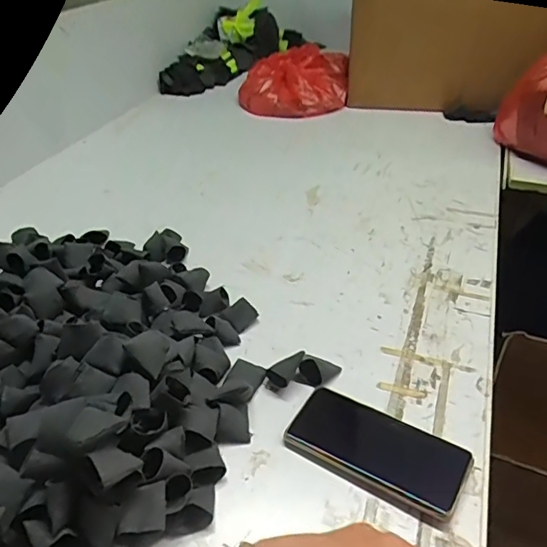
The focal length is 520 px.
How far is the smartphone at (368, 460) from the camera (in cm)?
48.3
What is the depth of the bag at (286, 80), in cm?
125.9
